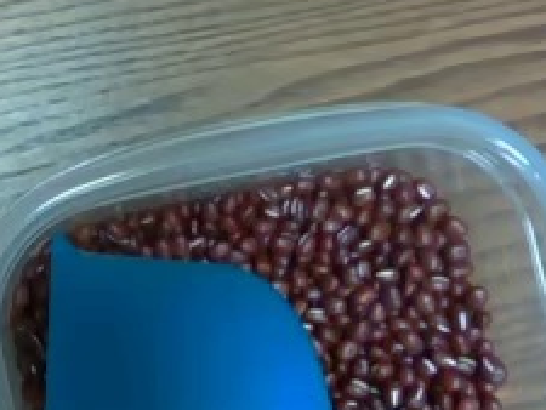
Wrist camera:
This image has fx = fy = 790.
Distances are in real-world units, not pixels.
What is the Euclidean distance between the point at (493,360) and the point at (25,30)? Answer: About 0.174 metres apart.
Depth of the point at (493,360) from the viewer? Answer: 0.244 metres, roughly.
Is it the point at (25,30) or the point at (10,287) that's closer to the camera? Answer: Closer: the point at (10,287)
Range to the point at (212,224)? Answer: Its depth is about 0.236 metres.
